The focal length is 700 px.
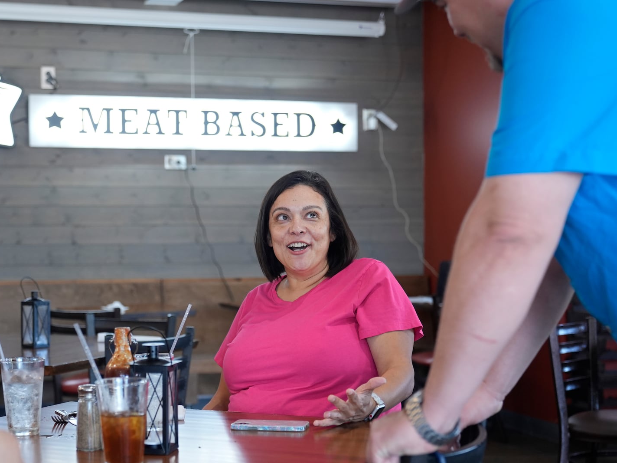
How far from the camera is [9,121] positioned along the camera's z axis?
5.16 meters

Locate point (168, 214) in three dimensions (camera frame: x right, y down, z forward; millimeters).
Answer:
(-1095, -132, 5467)

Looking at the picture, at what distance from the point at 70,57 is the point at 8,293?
71.9 inches

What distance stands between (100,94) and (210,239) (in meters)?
1.40

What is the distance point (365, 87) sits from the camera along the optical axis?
5.79 m

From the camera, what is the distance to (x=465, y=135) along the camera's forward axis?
526cm

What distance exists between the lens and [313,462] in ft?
3.95

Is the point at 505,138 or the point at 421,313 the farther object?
the point at 421,313

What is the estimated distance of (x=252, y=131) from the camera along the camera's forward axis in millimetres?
5551

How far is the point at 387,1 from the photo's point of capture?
5596 mm

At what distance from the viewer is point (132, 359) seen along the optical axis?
1.41m

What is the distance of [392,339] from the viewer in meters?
1.88

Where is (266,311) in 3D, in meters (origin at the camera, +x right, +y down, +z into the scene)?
(-0.13, 0.24, 2.11)

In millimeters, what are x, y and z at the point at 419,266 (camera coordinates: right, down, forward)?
(928, 294, 5887)

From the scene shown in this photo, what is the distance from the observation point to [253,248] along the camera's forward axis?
563 cm

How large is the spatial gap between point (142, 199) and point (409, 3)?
15.0 ft

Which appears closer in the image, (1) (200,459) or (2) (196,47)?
(1) (200,459)

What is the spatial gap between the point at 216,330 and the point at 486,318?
4.73 m

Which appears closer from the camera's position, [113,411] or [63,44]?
[113,411]

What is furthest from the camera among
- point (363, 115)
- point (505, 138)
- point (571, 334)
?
point (363, 115)

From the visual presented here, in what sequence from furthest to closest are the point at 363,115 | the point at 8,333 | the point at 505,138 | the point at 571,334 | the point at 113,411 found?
the point at 363,115, the point at 8,333, the point at 571,334, the point at 113,411, the point at 505,138

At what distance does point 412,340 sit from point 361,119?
159 inches

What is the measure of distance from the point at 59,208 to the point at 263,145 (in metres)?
1.64
